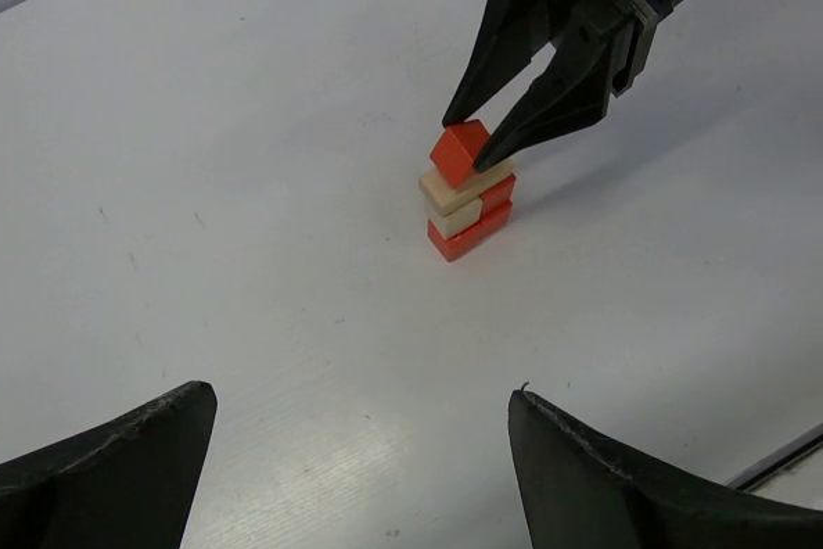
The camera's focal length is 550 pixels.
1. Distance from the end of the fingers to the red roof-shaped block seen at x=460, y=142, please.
~23.7 cm
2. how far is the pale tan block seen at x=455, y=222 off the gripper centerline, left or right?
right 5.7 cm
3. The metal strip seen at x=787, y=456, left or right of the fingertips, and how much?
right 28.8 cm
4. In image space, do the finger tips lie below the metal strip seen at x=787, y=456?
no
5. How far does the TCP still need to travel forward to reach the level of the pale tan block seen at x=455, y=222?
~22.2 cm
